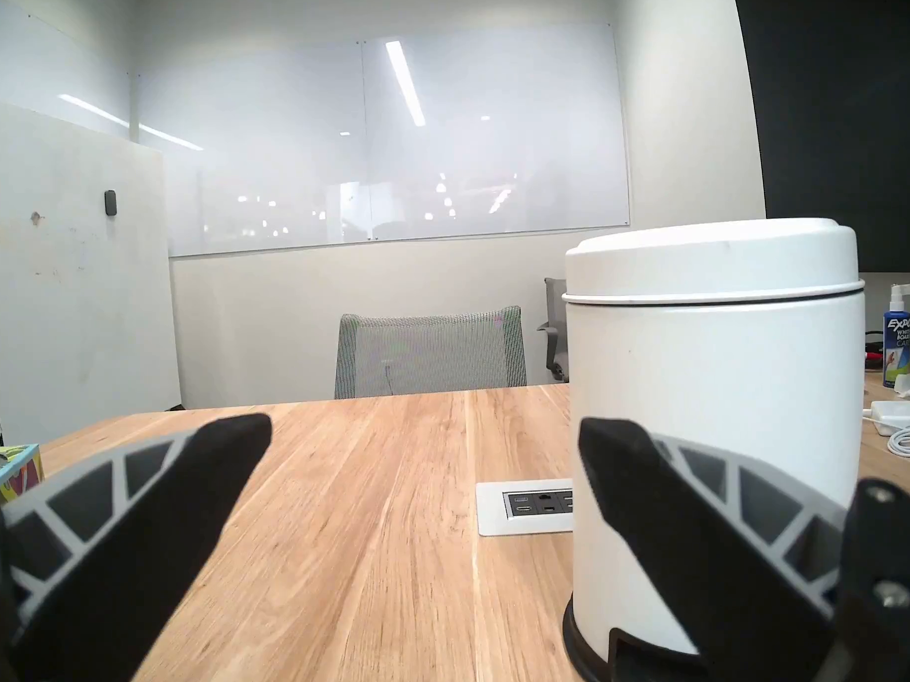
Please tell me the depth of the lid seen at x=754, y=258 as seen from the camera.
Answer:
199 millimeters
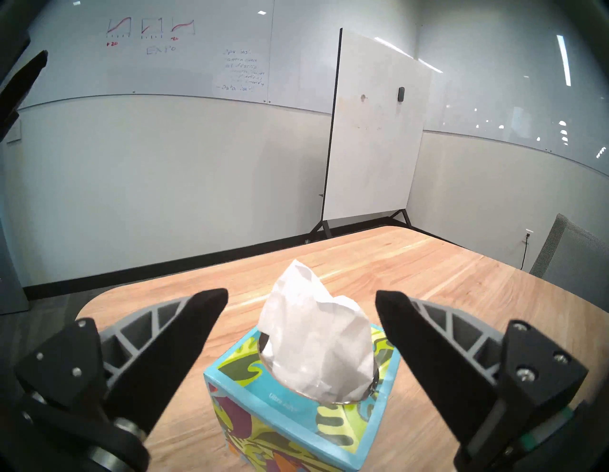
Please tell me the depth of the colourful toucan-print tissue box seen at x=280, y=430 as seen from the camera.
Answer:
111 millimeters
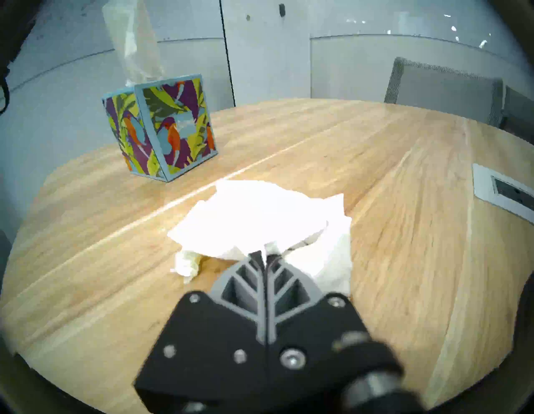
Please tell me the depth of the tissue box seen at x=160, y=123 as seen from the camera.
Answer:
247 millimeters
